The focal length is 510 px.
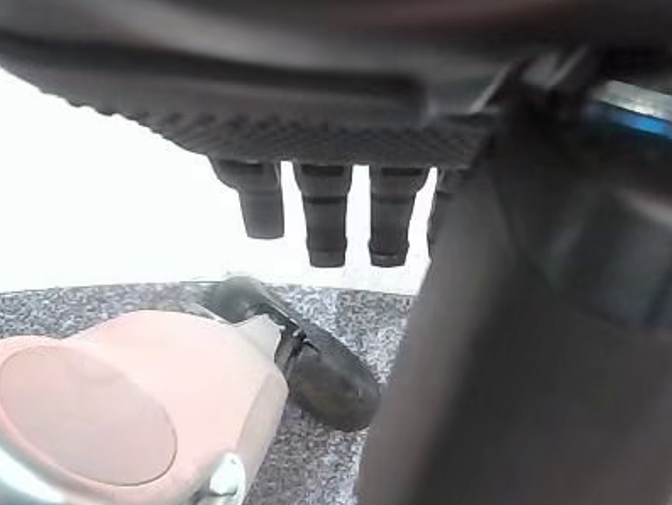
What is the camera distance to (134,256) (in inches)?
18.64

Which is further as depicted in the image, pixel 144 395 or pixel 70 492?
pixel 144 395

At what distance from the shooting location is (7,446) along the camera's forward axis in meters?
0.13

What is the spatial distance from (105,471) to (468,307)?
0.429 feet

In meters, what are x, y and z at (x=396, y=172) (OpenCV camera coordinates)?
(0.019, -0.024, 0.158)

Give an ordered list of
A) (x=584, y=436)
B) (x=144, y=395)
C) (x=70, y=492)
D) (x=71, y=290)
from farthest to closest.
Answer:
(x=71, y=290) → (x=144, y=395) → (x=70, y=492) → (x=584, y=436)

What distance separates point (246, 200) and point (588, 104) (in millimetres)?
172

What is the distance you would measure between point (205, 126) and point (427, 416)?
49 millimetres

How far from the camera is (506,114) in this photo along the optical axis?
6.2 cm

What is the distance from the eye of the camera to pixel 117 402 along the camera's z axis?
16.7 centimetres

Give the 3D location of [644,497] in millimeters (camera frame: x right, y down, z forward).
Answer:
(35, 28, 55)

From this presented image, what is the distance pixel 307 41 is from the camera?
52 millimetres

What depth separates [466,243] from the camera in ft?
0.20

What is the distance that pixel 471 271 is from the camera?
0.06 m

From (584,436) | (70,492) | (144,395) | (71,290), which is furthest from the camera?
(71,290)

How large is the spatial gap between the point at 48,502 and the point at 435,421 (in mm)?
113

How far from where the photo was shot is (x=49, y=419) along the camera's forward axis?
14.2 centimetres

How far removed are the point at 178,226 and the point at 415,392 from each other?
442mm

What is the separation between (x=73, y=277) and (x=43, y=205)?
68 millimetres

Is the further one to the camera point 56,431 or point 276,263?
point 276,263

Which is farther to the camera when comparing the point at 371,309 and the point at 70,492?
the point at 371,309

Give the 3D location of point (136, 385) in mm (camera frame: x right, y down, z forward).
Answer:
(-71, 47, 180)

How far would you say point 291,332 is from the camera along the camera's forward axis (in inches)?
17.30
